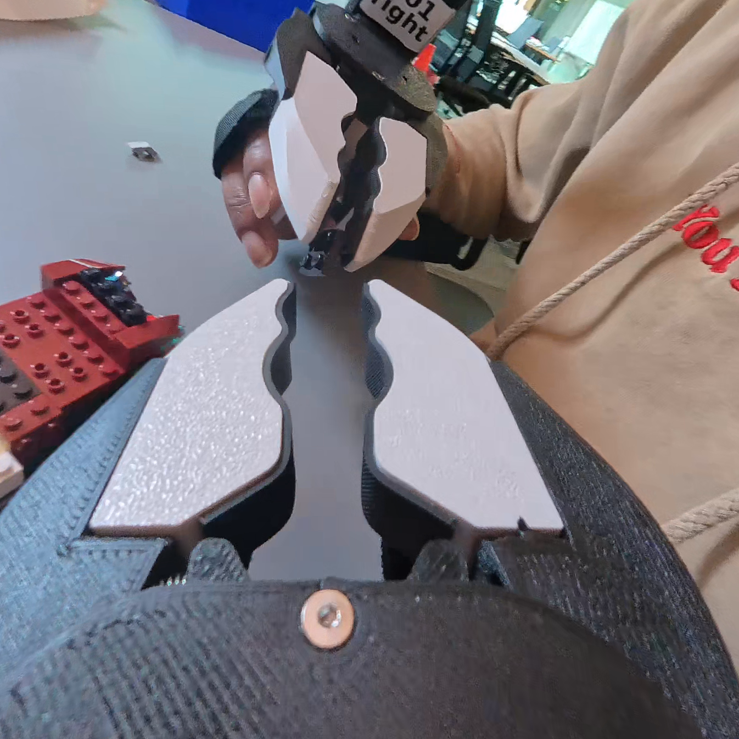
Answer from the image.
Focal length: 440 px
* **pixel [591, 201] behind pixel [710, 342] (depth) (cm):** 6.5
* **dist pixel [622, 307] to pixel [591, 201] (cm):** 7.3
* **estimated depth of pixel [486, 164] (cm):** 36.8
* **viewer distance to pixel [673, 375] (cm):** 19.2
